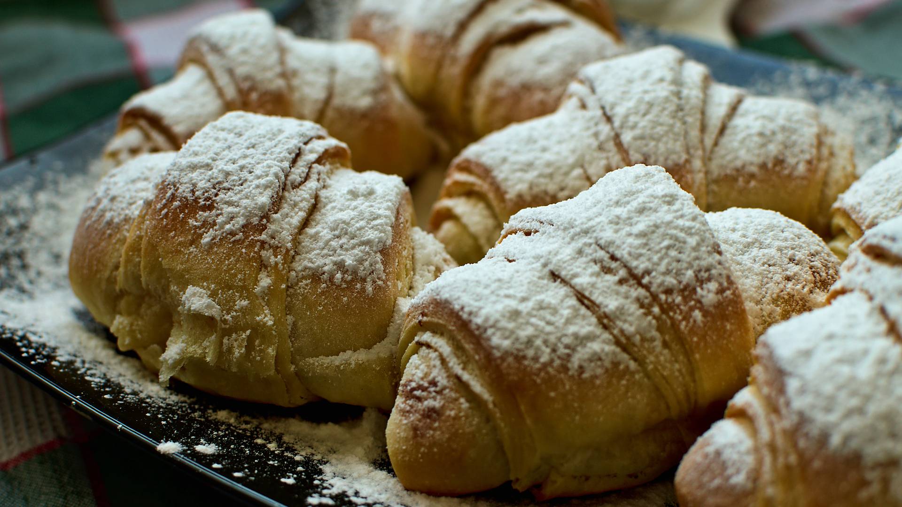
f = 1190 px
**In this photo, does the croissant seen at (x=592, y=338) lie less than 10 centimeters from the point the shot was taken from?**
No

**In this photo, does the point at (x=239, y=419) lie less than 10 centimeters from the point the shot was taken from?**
No

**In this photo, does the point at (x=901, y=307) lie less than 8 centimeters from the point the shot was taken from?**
No

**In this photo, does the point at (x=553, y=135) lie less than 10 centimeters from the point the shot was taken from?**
No

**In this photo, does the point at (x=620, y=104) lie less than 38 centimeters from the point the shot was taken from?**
Yes

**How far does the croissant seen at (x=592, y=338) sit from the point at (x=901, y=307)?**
Best guess: 5.5 centimeters.

